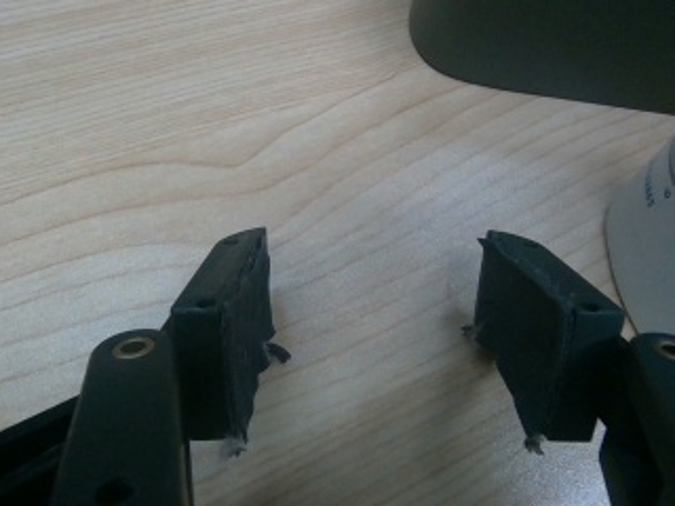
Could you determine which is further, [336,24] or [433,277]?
[336,24]

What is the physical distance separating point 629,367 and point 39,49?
18.5cm

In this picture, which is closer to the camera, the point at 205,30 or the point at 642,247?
the point at 642,247

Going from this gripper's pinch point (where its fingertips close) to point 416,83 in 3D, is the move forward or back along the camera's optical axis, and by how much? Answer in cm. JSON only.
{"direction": "forward", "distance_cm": 3.1}

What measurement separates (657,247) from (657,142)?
0.164 ft

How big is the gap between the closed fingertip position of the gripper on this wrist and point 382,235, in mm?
14

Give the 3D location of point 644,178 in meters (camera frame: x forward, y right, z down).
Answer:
(0.108, 0.073, -0.018)

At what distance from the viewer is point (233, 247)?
8.6 centimetres

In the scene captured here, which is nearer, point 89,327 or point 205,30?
point 89,327

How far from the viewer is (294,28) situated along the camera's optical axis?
15.6 centimetres

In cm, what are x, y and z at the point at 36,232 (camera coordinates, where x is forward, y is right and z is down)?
(11.8, -7.9, -0.5)

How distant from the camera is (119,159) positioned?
0.130m

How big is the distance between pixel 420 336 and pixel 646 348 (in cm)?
4.7

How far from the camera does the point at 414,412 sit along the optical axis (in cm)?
9.7

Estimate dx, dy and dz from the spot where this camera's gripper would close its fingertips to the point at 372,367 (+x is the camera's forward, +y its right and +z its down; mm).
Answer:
(-12, -1, 18)

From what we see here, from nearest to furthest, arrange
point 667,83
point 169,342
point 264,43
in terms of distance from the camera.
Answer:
point 169,342, point 667,83, point 264,43

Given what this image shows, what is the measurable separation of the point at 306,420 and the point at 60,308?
0.214ft

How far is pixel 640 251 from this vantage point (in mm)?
106

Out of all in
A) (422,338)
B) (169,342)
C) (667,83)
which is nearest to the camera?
(169,342)

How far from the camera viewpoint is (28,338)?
0.105m

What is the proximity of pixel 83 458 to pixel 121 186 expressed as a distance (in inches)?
3.70

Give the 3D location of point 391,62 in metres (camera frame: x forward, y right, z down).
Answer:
(0.149, 0.018, -0.062)

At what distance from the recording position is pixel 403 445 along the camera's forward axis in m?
0.094

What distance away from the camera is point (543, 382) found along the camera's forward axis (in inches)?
2.86

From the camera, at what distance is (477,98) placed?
142 millimetres

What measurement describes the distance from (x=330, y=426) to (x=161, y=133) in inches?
3.77

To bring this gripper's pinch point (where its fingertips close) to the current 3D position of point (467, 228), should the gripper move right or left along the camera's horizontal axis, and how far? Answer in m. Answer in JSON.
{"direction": "right", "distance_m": 0.025}
